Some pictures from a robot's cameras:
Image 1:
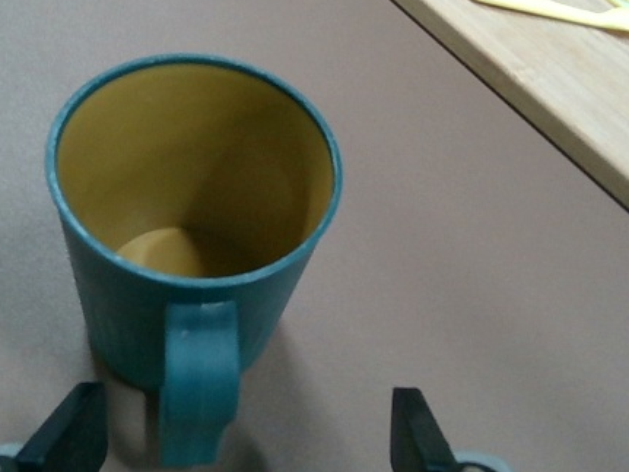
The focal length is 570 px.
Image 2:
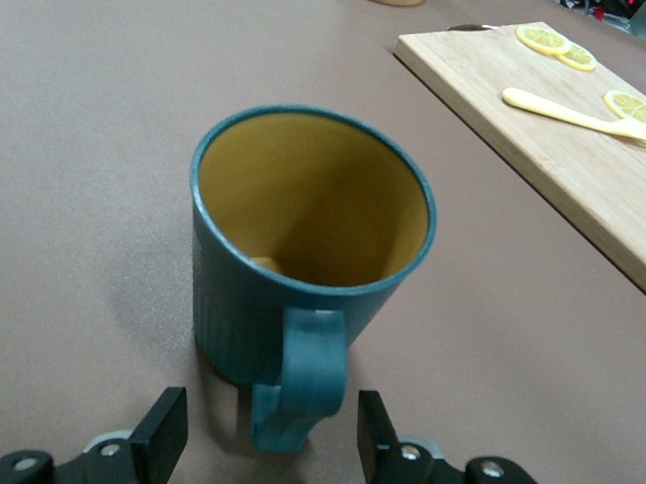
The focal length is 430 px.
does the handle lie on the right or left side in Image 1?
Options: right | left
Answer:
left
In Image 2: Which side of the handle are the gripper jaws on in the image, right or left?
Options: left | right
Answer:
left
